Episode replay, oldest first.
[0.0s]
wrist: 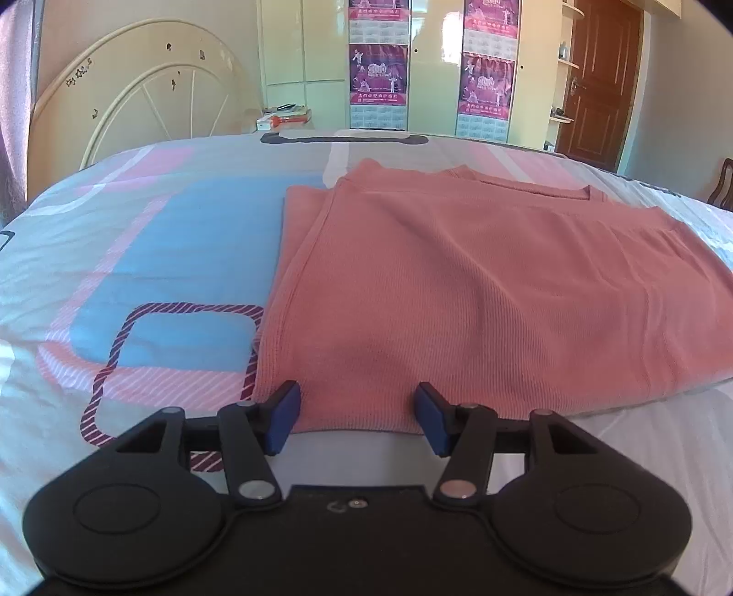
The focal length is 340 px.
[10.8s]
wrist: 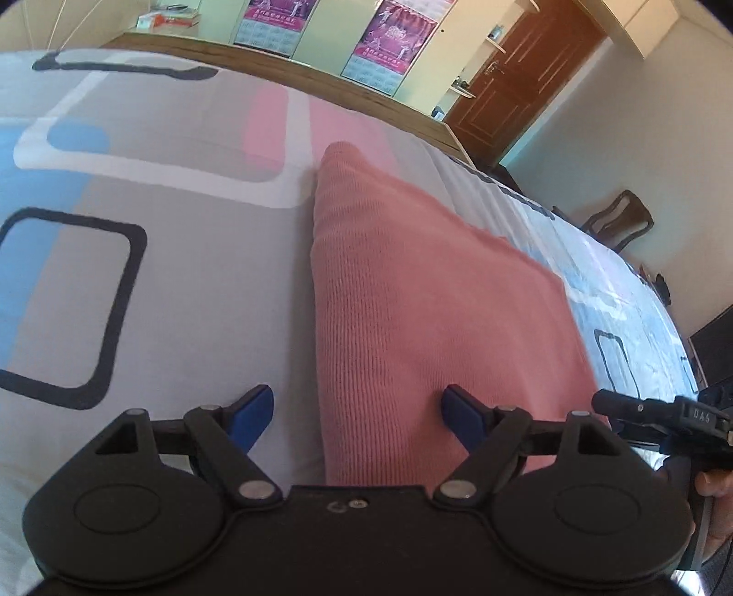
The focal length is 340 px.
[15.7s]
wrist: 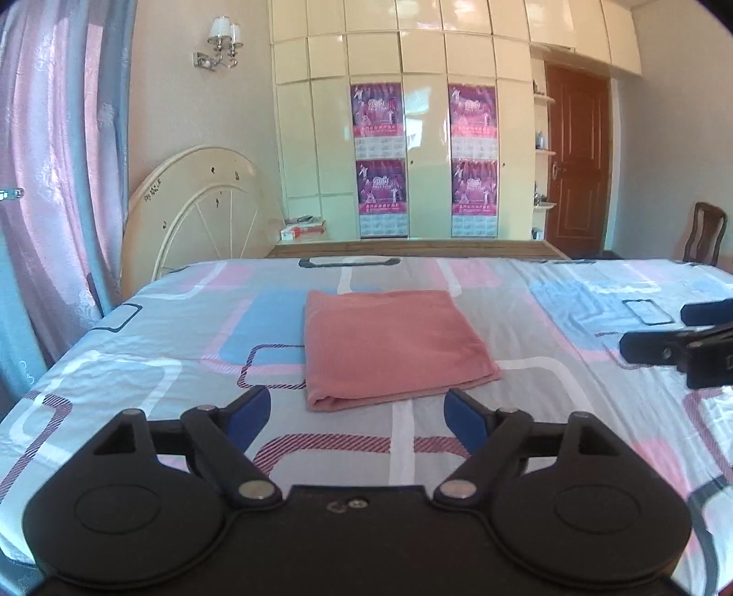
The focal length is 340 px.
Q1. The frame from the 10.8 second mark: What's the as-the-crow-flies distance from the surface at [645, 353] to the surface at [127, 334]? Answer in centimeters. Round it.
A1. About 55 cm, straight-line.

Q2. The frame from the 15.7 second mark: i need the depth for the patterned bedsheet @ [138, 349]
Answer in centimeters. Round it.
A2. It's 49 cm away.

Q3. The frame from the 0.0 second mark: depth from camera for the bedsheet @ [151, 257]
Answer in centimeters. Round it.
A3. About 23 cm from the camera.

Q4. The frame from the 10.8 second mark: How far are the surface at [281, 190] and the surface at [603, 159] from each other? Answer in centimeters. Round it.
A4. Around 291 cm, point to point.

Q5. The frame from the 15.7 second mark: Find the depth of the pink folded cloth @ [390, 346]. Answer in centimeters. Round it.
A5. Approximately 46 cm.

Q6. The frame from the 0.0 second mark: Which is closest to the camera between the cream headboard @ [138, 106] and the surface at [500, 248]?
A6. That would be the surface at [500, 248].

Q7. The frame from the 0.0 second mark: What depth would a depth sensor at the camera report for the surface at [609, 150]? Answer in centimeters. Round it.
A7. 231 cm, roughly.

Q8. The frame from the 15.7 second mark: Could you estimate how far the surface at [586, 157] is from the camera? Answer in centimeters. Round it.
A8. Estimated at 254 cm.

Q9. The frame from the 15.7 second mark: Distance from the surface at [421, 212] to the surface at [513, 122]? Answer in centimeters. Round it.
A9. 108 cm or so.

